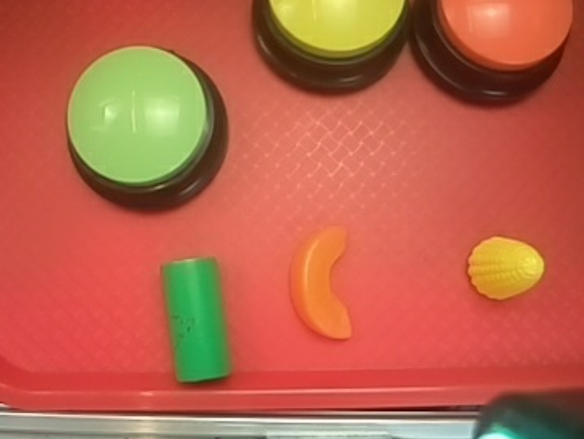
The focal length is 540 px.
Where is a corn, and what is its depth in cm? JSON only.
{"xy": [503, 268], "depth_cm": 26.6}
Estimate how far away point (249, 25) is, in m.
0.29
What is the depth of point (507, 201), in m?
0.29
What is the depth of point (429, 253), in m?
0.29
